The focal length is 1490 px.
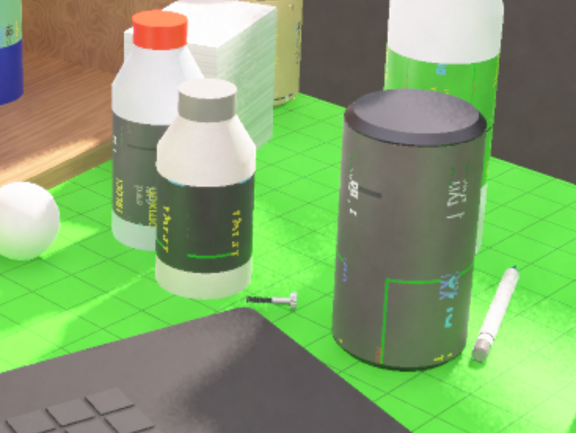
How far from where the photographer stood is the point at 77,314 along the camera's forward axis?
29.76 inches

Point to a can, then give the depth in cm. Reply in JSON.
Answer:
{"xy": [407, 228], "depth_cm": 68.5}

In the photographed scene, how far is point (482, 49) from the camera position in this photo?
78.2 cm

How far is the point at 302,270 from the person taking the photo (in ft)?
2.663

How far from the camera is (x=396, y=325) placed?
2.316 feet

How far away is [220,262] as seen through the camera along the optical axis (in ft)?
2.526

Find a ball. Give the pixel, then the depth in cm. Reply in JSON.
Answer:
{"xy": [21, 221], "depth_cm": 78.2}

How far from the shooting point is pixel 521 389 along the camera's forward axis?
71.1cm
